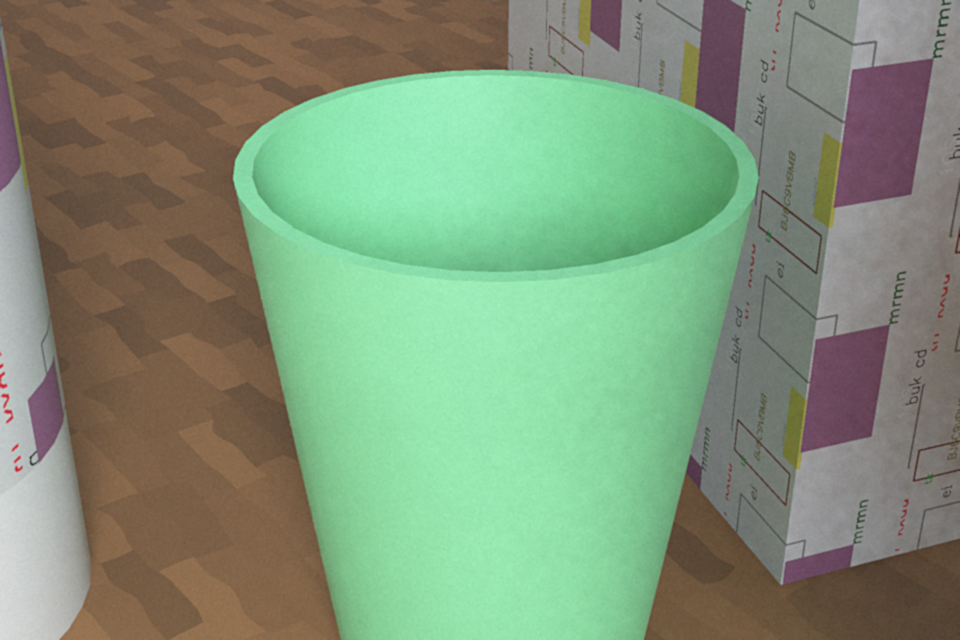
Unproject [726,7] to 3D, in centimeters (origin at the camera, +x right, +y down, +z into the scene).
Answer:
(4.7, -6.0, 27.8)

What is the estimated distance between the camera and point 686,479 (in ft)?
1.09

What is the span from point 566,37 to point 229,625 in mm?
162

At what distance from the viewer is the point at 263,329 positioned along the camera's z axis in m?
0.39

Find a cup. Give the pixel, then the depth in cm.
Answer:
[494,383], 21.2 cm

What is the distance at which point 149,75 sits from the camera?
1.839ft

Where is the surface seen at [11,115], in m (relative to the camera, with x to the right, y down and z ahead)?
(-0.080, -0.035, 0.248)

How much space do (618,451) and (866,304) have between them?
7.0 cm

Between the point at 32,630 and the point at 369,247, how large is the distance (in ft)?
0.32

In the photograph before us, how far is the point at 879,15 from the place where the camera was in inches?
9.44

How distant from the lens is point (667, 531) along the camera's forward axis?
10.16 inches

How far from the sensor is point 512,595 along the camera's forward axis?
240 millimetres

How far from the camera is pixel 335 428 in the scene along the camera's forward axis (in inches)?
9.07

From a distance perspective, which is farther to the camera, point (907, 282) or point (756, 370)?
point (756, 370)

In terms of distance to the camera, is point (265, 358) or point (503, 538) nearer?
point (503, 538)

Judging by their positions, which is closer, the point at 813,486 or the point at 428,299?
the point at 428,299

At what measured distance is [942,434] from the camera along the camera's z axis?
294 millimetres

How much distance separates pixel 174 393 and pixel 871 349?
0.574ft
